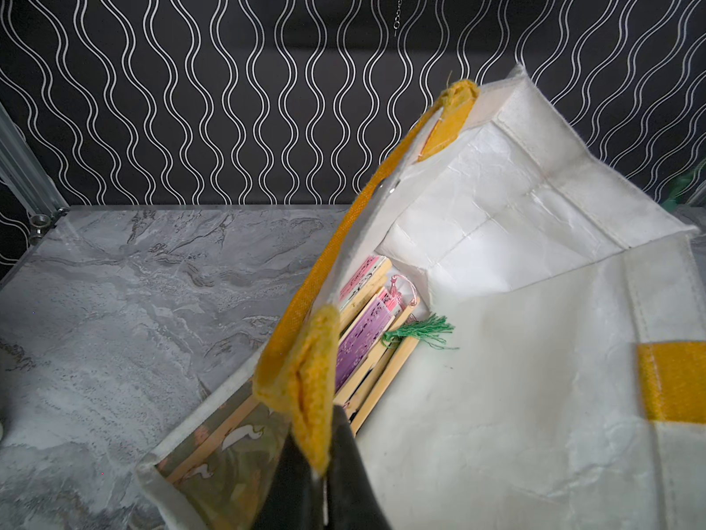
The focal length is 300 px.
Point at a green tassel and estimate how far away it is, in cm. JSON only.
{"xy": [428, 330], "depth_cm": 29.3}
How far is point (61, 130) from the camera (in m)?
0.433
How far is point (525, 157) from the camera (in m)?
0.211
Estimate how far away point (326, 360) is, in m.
0.076
